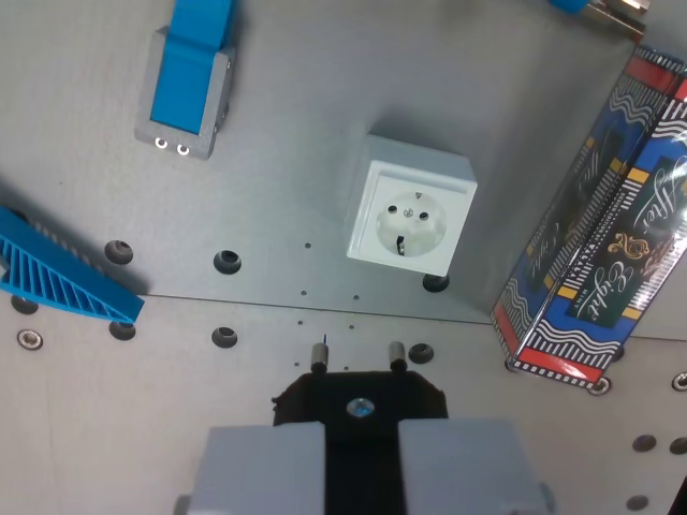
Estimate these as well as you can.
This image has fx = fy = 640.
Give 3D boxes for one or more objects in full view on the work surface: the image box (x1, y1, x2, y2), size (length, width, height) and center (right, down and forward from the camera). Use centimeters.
1. white power socket: [347, 136, 477, 276]; [6.4, 6.3, 5.0]; [3.6, -3.3, 38.3] cm

